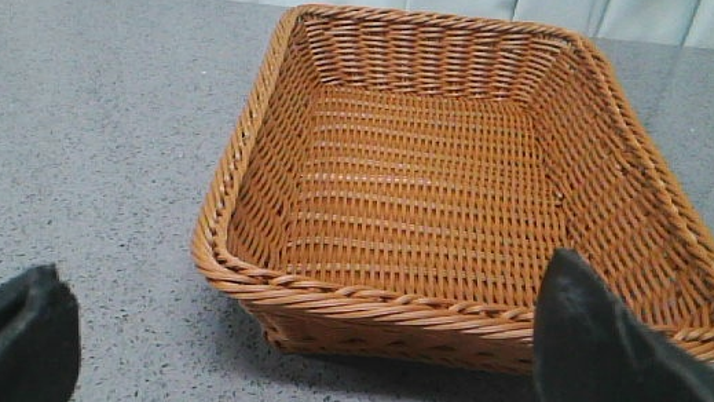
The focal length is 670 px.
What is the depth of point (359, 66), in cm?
54.8
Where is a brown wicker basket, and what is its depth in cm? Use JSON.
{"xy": [435, 190], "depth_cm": 43.5}
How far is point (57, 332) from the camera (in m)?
0.088
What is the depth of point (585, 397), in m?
0.088
